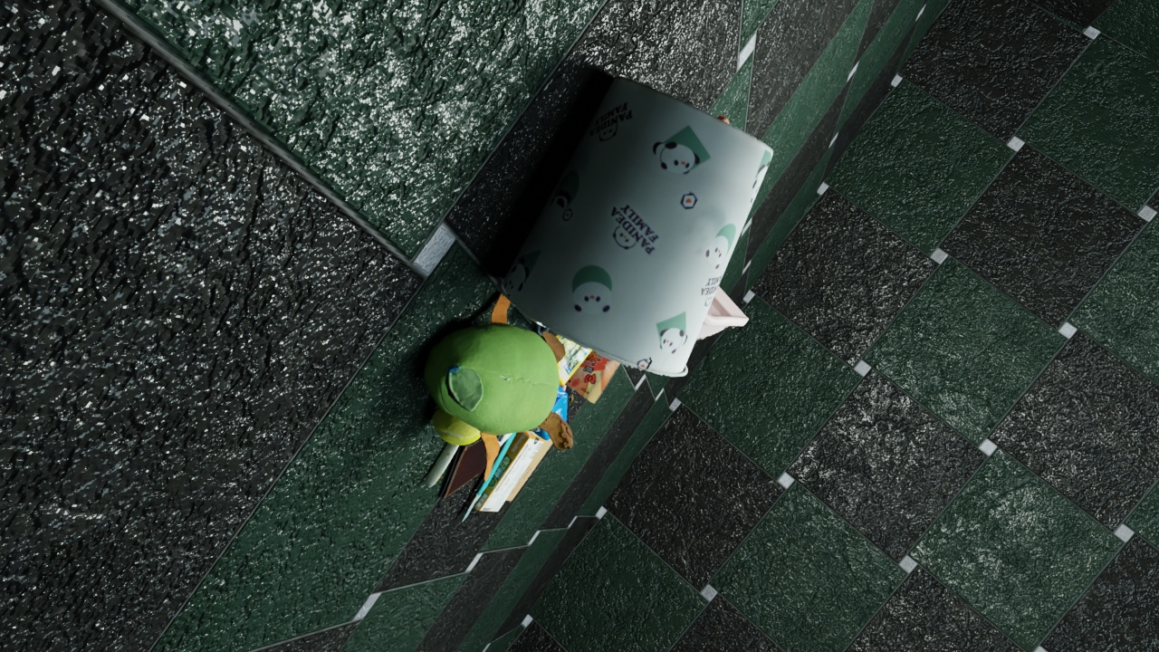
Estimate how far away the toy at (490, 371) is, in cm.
93.9
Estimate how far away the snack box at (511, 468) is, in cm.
142.1
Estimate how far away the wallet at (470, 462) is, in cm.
121.6
